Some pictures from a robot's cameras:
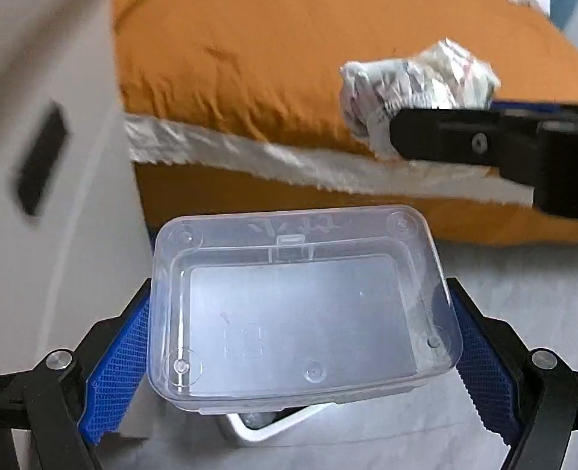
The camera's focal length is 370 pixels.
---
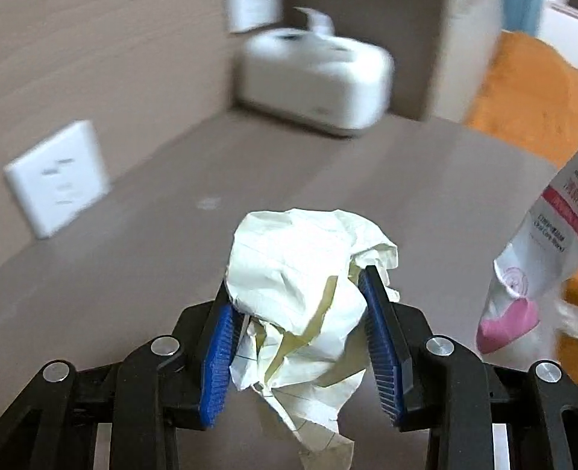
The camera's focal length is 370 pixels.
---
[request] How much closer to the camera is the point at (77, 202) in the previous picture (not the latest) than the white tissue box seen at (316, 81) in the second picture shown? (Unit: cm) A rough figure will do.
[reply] 11
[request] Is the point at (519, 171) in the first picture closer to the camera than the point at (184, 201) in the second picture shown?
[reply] yep
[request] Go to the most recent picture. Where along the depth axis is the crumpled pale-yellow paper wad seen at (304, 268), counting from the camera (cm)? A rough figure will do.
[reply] 10
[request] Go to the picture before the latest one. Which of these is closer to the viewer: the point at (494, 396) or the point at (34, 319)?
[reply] point at (494, 396)
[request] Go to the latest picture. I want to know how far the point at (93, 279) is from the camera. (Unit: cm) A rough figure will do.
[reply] 28
